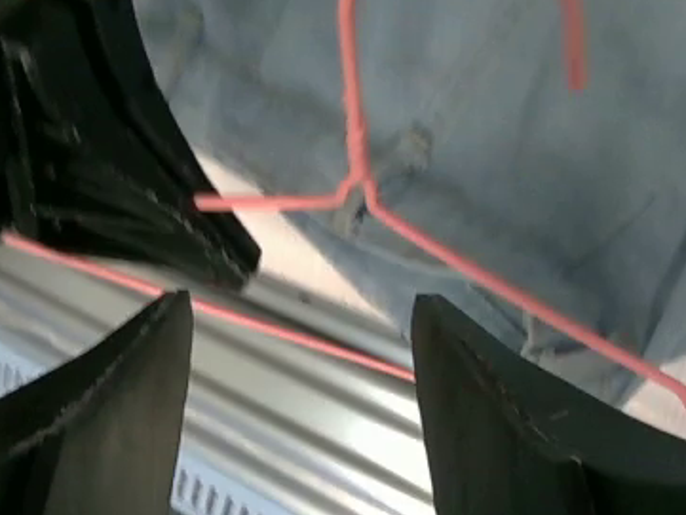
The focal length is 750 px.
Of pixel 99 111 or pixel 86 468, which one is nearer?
pixel 86 468

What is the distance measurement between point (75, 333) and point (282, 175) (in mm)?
179

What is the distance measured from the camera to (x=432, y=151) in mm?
344

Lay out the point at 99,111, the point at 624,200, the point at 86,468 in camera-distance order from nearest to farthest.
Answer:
the point at 86,468, the point at 99,111, the point at 624,200

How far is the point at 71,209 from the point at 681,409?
0.849ft

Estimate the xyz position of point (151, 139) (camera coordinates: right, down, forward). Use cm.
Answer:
(-6.9, -4.2, 26.1)

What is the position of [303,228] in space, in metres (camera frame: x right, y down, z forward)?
(-0.021, -0.015, 0.368)

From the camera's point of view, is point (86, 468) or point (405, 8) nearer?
point (86, 468)

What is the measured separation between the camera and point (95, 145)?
0.779ft

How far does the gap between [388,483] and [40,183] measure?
0.738 feet

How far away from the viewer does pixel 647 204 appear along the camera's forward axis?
31.5 centimetres

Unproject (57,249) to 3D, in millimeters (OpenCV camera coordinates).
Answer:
(-110, -3, 282)

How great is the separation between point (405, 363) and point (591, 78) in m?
0.154

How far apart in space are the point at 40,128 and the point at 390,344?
199 millimetres

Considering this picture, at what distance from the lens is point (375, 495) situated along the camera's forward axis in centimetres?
38.2

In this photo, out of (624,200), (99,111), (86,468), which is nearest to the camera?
(86,468)

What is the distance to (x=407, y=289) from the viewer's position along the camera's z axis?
13.80 inches

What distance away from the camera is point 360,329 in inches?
14.86

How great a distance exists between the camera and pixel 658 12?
30.4cm

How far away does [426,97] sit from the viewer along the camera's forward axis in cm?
34.3

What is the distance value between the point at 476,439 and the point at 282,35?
29.6cm

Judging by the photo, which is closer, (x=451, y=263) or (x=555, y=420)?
(x=555, y=420)

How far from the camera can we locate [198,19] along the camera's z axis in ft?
1.265
